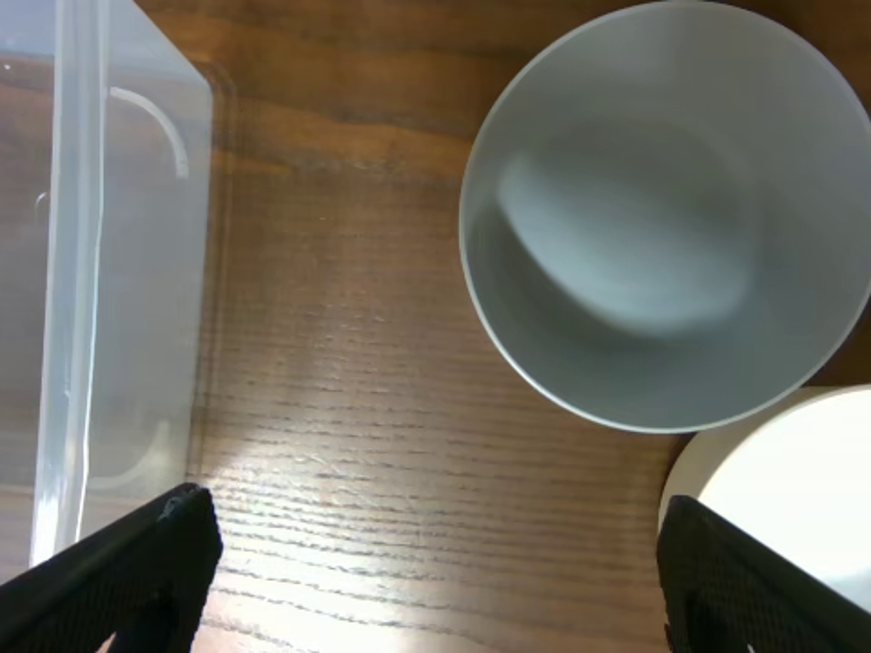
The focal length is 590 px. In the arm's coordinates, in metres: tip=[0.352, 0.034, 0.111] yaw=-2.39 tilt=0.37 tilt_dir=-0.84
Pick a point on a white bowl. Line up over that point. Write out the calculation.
White bowl: at (675, 196)
Spot straight below the gripper: (429, 397)
Error right in the picture ≈ 0.088 m
Error up in the picture ≈ 0.074 m
Picture right, in the arm's axes = (cos(yaw), sin(yaw)) = (cos(-2.39), sin(-2.39)) = (-0.731, -0.683)
Picture up, in the arm's axes = (-sin(yaw), cos(yaw)) = (0.683, -0.731)
Move = error right · picture right + error up · picture up = 0.088 · (-0.731, -0.683) + 0.074 · (0.683, -0.731) = (-0.014, -0.114) m
Target = tip + move = (0.352, 0.034) + (-0.014, -0.114) = (0.338, -0.080) m
Length of the move = √((-0.014)² + (-0.114)²) = 0.115 m
Lined up before moving (within 0.02 m)? 0.115 ≥ 0.02, so no
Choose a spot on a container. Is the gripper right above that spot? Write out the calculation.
Container: at (33, 102)
Spot straight below the gripper: (429, 397)
Error right in the picture ≈ -0.142 m
Error up in the picture ≈ 0.106 m
Picture right, in the arm's axes = (cos(yaw), sin(yaw)) = (cos(-2.39), sin(-2.39)) = (-0.731, -0.683)
Picture up, in the arm's axes = (-sin(yaw), cos(yaw)) = (0.683, -0.731)
Move = error right · picture right + error up · picture up = -0.142 · (-0.731, -0.683) + 0.106 · (0.683, -0.731) = (0.176, 0.020) m
Target = tip + move = (0.352, 0.034) + (0.176, 0.020) = (0.528, 0.054) m
Length of the move = √(0.176² + 0.020²) = 0.177 m
Lined up (within 0.02 m)? 0.177 ≥ 0.02, so no
